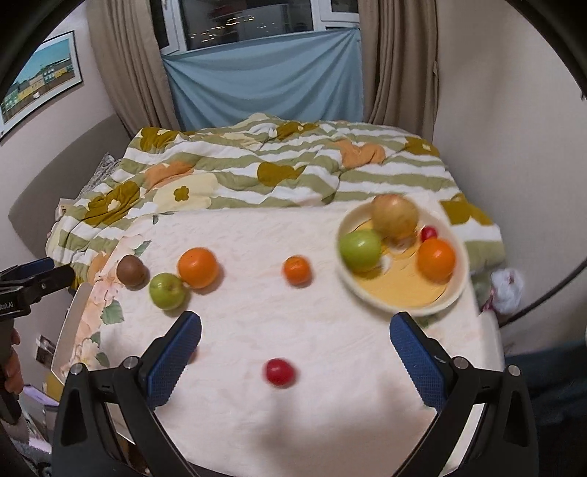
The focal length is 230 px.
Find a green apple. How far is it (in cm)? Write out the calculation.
Position in the image: (360, 250)
Opposite edges: (353, 230), (370, 272)
Apparent size = √((370 - 353)² + (272 - 230)²) = 45 px
Actual size ≈ 5.5 cm
Distance = focal length · actual size / apparent size = 230 · 5.5 / 45 = 28.1 cm
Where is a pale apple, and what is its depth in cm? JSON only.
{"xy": [395, 217], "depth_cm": 27.0}
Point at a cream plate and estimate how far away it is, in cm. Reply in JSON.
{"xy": [404, 295], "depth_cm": 25.9}
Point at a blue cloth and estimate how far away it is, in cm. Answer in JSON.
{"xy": [264, 81], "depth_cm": 114.9}
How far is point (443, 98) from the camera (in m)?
0.816
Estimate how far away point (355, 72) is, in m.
1.056
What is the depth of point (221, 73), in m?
1.092
